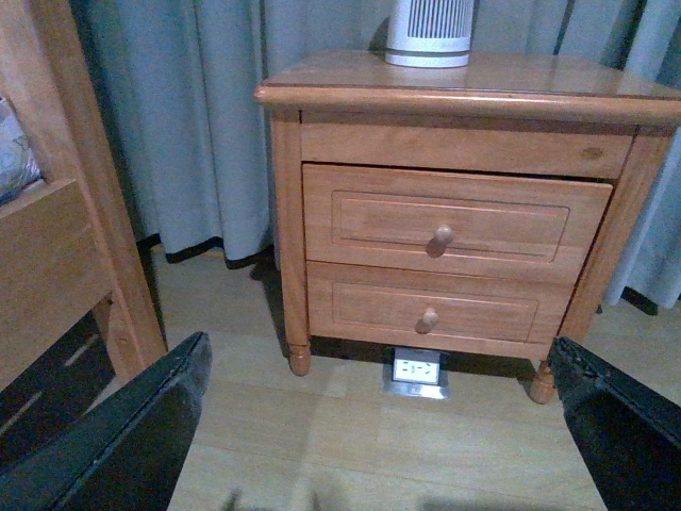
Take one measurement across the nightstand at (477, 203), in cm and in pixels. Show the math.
Physical size ≈ 44.6 cm
Endpoints: (278, 215), (646, 193)
Apparent size = √((646 − 278)² + (215 − 193)²) = 369 px
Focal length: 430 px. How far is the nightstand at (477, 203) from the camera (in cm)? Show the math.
Distance from the camera = focal length × physical size ÷ apparent size = 430 × 44.6 ÷ 369 = 52.0 cm
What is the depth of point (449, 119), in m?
0.474
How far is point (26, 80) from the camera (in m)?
0.433
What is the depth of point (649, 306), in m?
0.938
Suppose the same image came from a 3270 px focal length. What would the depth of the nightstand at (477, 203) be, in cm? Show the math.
Distance from the camera = focal length × physical size ÷ apparent size = 3270 × 44.6 ÷ 369 = 395.2 cm
